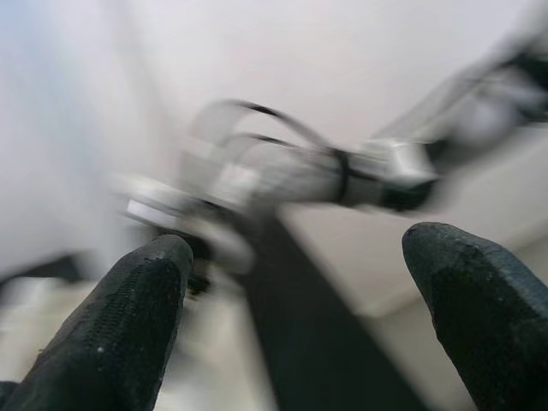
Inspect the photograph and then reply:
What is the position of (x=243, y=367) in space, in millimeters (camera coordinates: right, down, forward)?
(-35, 176, 374)

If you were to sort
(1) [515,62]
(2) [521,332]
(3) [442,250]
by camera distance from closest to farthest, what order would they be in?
(2) [521,332] < (3) [442,250] < (1) [515,62]

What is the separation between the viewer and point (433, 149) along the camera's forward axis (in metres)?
0.34

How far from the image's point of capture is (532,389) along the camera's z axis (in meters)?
0.06

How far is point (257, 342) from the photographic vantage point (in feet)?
1.30

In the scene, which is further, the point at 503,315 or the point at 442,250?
the point at 442,250

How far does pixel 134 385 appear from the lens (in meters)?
0.06

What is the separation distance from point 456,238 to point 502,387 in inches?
1.26

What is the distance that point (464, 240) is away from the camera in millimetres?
80

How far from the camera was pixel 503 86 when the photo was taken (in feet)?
1.00

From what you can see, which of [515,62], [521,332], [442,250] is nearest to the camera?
[521,332]

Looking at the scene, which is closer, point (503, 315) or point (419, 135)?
point (503, 315)

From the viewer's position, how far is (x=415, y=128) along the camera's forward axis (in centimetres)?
35.4

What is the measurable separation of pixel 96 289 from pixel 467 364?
79 millimetres

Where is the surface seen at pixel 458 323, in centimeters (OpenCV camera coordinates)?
(4.0, 2.6, 7.6)

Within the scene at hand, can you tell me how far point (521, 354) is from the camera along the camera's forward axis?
6.0 centimetres

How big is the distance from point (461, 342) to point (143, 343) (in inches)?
2.61

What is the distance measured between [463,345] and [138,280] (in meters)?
0.07

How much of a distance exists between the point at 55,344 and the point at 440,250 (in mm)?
83

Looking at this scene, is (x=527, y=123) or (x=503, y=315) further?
(x=527, y=123)

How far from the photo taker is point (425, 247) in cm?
9.2

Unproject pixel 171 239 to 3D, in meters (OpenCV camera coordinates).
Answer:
(-0.028, 0.009, 0.094)
